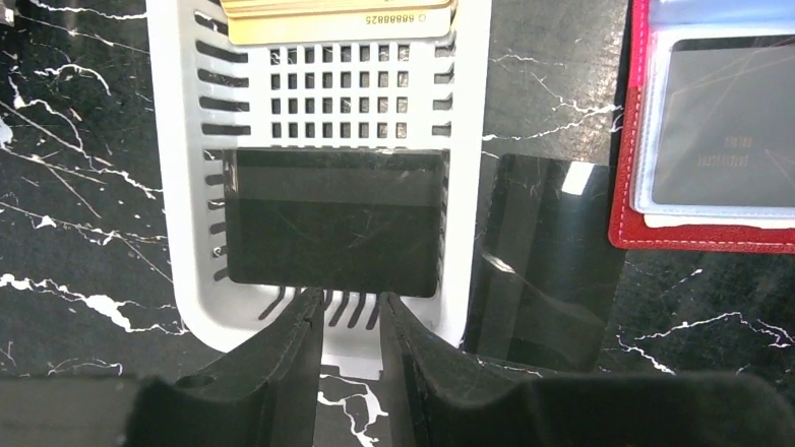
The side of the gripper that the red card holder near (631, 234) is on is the right.
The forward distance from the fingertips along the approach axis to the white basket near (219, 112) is 2.7 inches.
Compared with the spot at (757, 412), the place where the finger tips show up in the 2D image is higher.
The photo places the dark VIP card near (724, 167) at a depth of 5.8 inches.
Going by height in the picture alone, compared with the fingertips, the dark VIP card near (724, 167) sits higher.
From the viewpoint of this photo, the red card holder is 6.5 inches away.
